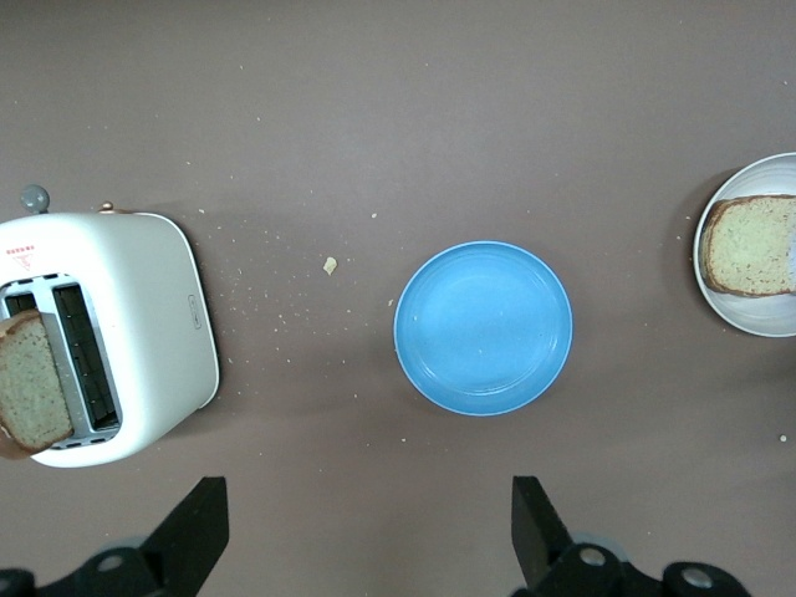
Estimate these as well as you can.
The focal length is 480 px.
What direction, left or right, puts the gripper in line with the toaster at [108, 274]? Looks like left.
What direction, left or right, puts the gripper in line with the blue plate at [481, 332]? Looks like right.
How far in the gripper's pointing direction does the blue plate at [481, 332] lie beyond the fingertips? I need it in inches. Still 15 in.
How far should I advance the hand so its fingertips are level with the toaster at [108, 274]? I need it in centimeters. Approximately 24 cm.
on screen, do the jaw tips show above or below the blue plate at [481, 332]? The jaw tips appear below the blue plate at [481, 332] in the 2D image.
